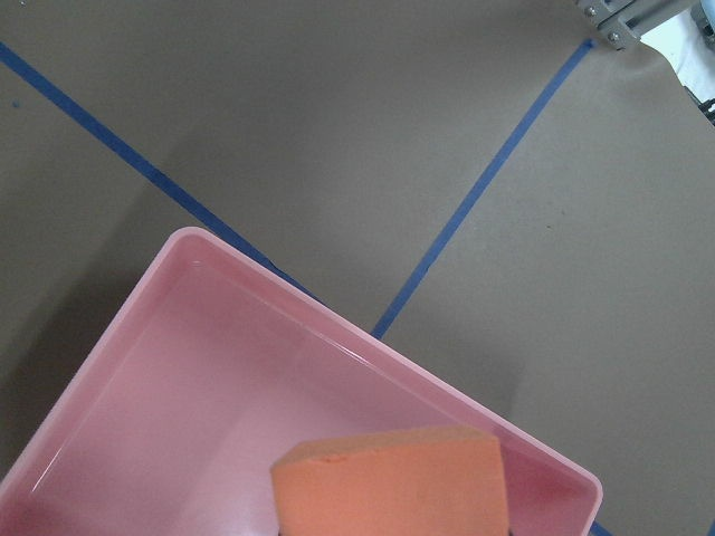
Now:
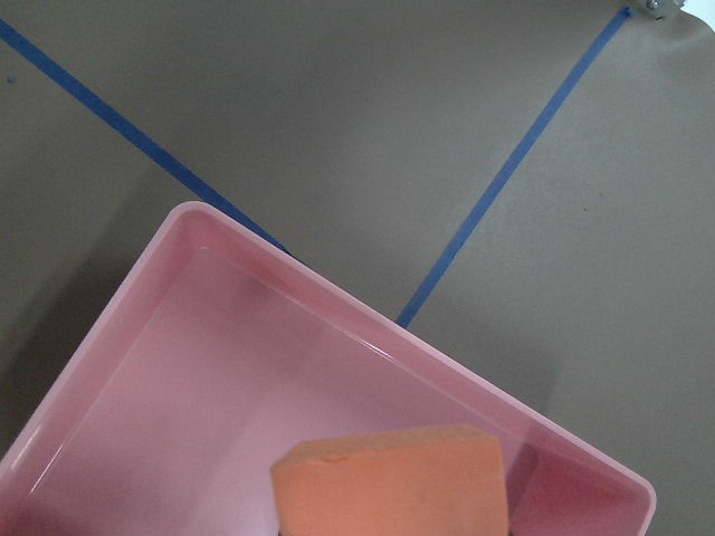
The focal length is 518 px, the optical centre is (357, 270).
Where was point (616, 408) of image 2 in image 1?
[574, 409]
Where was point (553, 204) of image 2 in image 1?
[519, 222]
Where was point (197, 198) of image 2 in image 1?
[191, 218]
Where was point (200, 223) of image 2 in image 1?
[196, 245]
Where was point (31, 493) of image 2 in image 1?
[33, 491]
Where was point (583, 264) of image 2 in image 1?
[546, 277]
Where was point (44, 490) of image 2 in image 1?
[45, 488]
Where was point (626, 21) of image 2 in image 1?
[589, 52]
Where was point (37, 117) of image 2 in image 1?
[39, 139]
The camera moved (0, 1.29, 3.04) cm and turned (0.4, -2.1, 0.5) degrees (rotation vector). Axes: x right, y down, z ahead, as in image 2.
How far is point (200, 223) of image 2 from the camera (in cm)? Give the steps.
In image 1: (196, 245)
Lens distortion: small
With the camera's turn undone = (196, 245) rotated by (-0.4, 2.1, -0.5) degrees = (216, 250)
Shift in y = 250 − 223 = 27 px
Pixels from centre = 250 − 270 = -20 px
Depth = (focal length × move down − pixels from centre × move ahead) ÷ shift = (518 × 1.29 − (-20) × 3.04) ÷ 27 = (668.22 − (-60.8)) ÷ 27 = 729.02 ÷ 27 = 27.0 cm
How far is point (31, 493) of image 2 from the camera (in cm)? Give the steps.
In image 1: (33, 491)
Lens distortion: small
With the camera's turn undone = (33, 491) rotated by (-0.4, 2.1, -0.5) degrees = (60, 493)
Shift in x = 60 − 31 = 29 px
Pixels from centre = 60 − 357 = -297 px
Depth = (focal length × move right − pixels from centre × move ahead) ÷ shift = (518 × 0 − (-297) × 3.04) ÷ 29 = (0 − (-902.88)) ÷ 29 = 902.88 ÷ 29 = 31.1 cm
